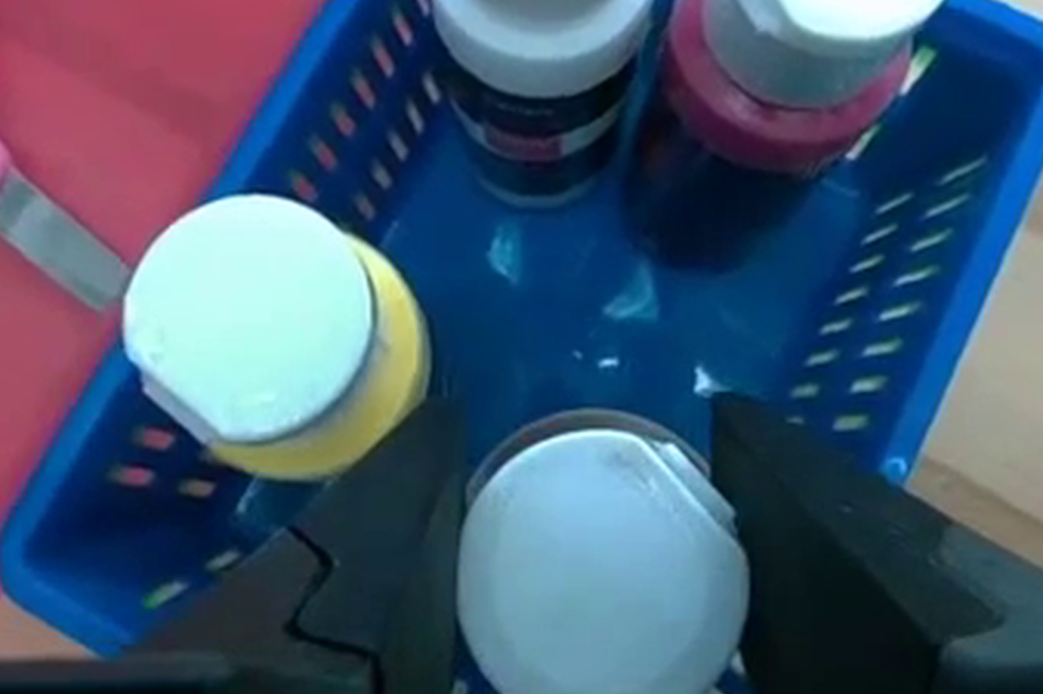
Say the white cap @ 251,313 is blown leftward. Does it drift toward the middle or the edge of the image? The edge.
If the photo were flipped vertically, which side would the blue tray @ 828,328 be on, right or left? Right.
